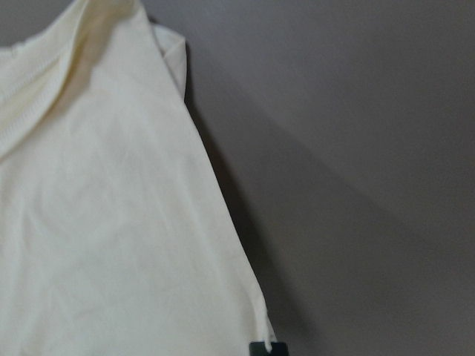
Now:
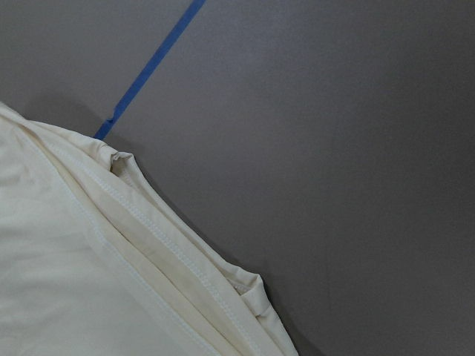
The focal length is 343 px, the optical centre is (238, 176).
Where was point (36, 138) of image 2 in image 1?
out of view
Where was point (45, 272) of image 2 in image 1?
out of view
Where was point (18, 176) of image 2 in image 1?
out of view
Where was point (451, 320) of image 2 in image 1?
out of view
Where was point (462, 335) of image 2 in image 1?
out of view
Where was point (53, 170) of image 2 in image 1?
out of view
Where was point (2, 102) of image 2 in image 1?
out of view
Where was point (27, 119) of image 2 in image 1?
out of view
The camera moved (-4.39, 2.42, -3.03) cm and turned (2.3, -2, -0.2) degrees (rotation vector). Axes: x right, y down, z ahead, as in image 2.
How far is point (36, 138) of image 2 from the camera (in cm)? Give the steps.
Match in image 1: out of view, so can't triangulate
Depth by eye ≈ 34.1 cm
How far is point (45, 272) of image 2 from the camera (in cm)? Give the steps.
Match in image 1: out of view, so can't triangulate
Depth by eye ≈ 32.1 cm
